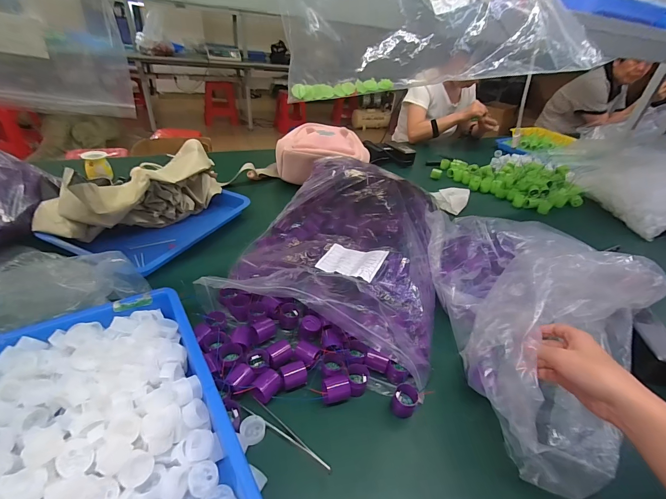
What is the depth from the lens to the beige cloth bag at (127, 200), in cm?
67.1
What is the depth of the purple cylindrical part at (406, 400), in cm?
40.6
